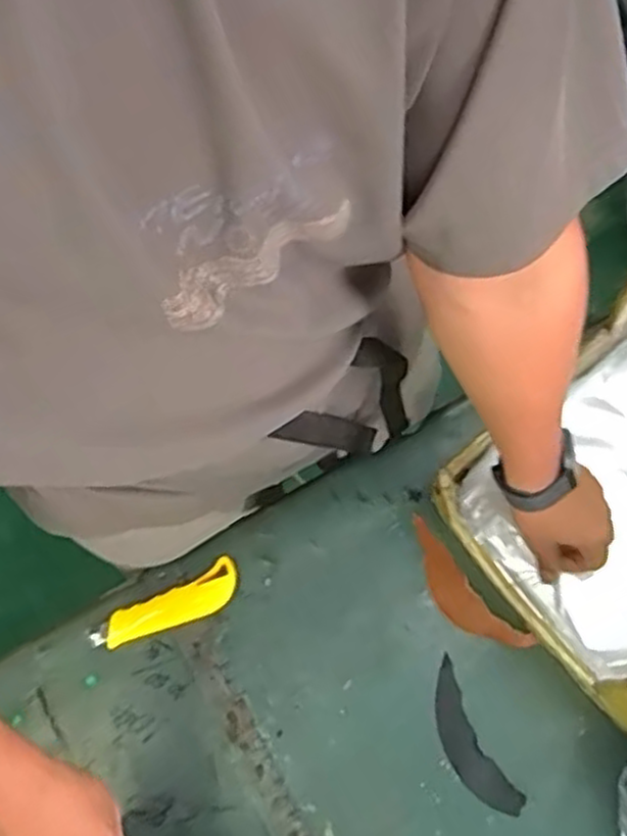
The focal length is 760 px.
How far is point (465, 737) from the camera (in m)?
0.699
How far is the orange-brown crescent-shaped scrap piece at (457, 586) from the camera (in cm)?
74.1
